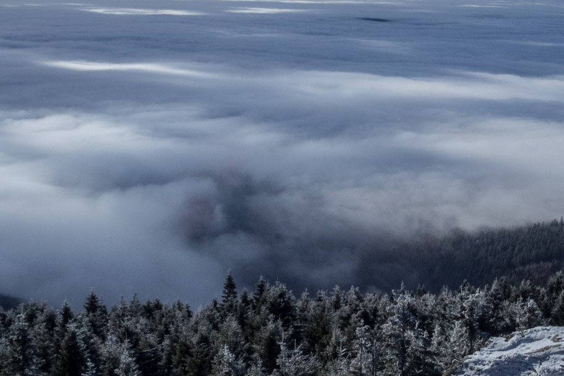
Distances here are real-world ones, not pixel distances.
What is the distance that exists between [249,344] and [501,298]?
28.0m

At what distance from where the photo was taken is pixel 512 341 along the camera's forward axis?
1345cm

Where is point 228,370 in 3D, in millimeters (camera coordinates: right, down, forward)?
(-2601, 9643, 33173)

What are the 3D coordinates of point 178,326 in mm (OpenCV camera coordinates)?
(-9684, 13722, 62703)

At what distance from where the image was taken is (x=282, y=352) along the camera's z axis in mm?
46471

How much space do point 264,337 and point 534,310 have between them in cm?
2511

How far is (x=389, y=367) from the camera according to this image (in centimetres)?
3070

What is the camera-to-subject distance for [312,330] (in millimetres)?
57821

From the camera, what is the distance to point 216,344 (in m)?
49.9

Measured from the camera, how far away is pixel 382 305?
5592cm

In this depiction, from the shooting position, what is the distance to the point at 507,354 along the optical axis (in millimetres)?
12005

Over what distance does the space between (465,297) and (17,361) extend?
39272 mm

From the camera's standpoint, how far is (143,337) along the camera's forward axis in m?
52.7

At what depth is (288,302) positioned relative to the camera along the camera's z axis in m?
66.8

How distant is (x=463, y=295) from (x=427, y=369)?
34.0m

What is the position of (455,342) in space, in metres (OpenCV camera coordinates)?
(9.61, 8.57, 32.59)

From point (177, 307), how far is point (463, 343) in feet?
175
